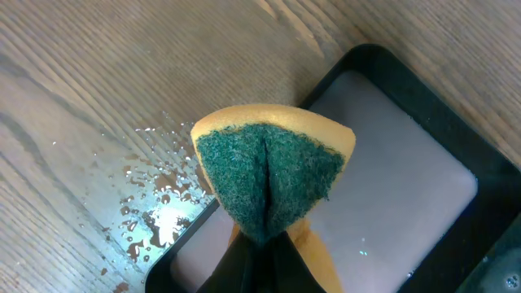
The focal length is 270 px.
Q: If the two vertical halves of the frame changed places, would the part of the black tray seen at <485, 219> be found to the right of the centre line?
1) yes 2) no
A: 2
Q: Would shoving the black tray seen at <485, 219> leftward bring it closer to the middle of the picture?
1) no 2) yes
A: 2
